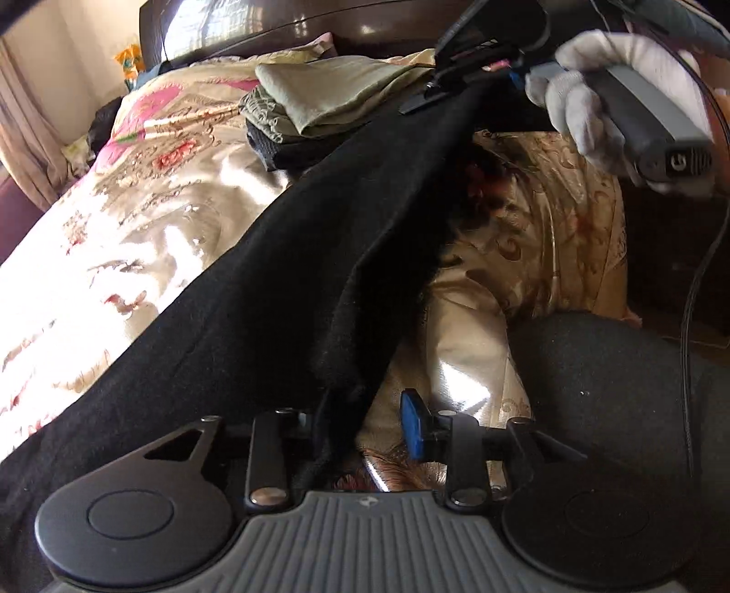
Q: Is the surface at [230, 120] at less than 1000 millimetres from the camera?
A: Yes.
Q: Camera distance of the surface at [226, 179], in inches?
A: It's roughly 15.5 inches from the lens.
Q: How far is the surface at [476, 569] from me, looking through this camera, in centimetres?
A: Estimated at 4.1 centimetres.
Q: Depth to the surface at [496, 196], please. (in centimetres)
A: Around 22.8 centimetres.
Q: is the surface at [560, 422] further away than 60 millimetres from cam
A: Yes.
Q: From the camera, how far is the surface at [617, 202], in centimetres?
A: The surface at [617, 202] sits about 26.1 centimetres away.
